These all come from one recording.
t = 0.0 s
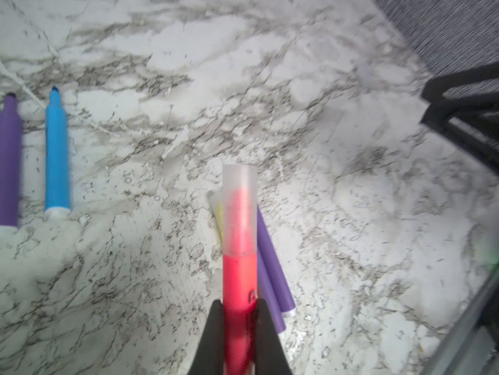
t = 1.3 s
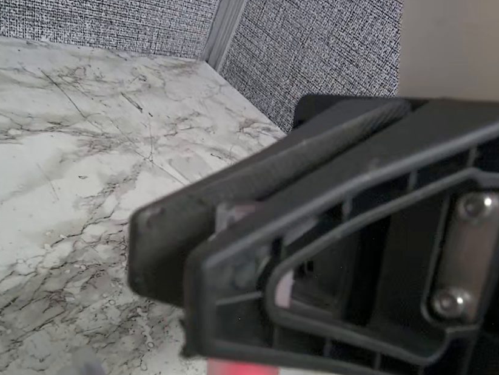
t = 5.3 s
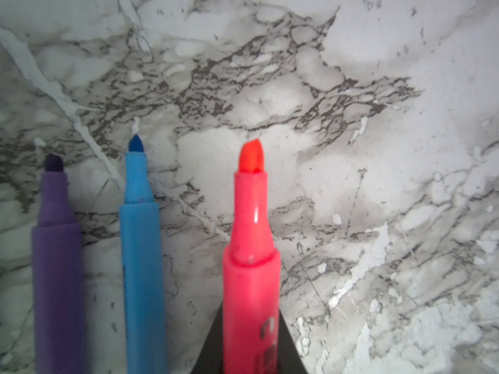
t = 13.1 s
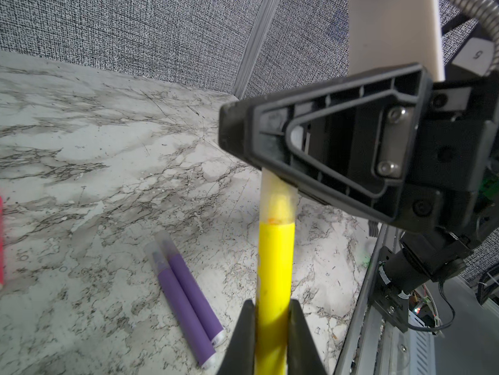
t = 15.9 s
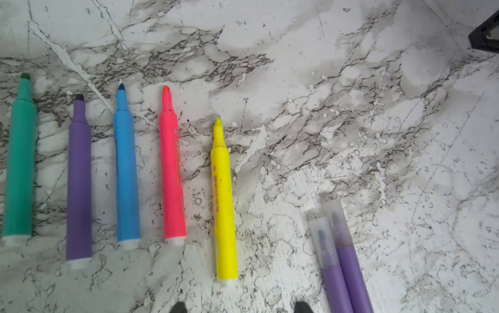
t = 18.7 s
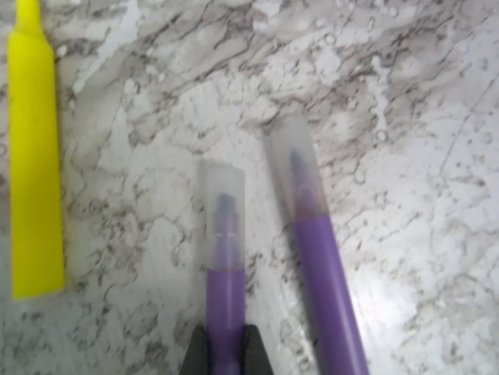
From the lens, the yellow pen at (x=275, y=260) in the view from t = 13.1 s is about 0.084 meters away.
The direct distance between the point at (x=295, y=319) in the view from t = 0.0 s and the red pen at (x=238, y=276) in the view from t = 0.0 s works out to 0.146 meters.
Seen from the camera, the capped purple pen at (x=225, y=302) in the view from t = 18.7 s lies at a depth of 0.082 meters.
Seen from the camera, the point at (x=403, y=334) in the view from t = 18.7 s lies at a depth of 0.106 meters.
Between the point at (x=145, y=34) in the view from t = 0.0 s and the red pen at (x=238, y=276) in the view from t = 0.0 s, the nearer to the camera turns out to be the red pen at (x=238, y=276) in the view from t = 0.0 s.
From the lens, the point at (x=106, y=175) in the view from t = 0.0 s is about 0.182 meters away.
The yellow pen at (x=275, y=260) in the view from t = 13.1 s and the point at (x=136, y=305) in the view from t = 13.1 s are 0.183 meters apart.
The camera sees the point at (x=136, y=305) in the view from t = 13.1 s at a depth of 0.205 meters.
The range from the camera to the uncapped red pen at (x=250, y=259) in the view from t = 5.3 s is 0.050 meters.
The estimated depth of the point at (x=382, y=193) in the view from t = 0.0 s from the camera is 0.299 meters.
